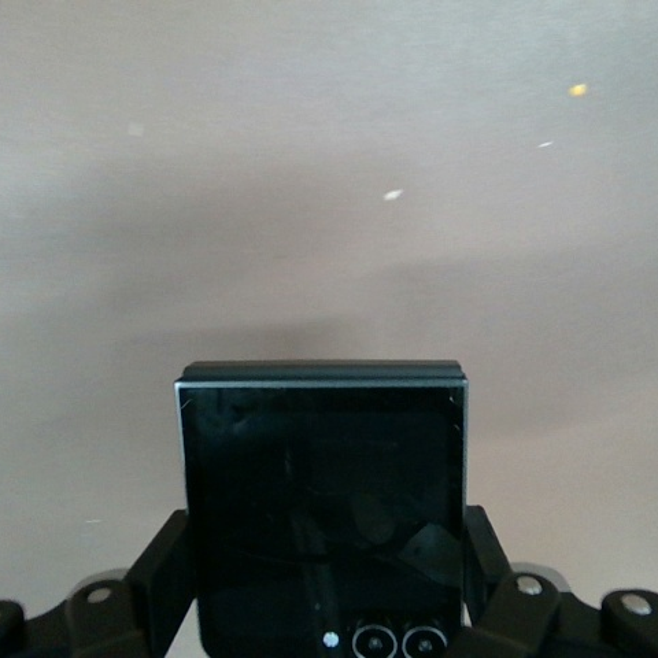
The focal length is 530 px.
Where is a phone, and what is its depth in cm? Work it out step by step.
Position in the image: (325, 466)
Edge pixels: (188, 509), (464, 509)
Size in pixels = 464 − 188 = 276 px
True size ≈ 7.1 cm
Distance = focal length × true size ÷ size in pixels = 530 × 7.1 ÷ 276 = 13.6 cm
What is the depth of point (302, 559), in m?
0.137
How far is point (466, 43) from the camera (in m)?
0.195
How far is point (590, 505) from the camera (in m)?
0.274
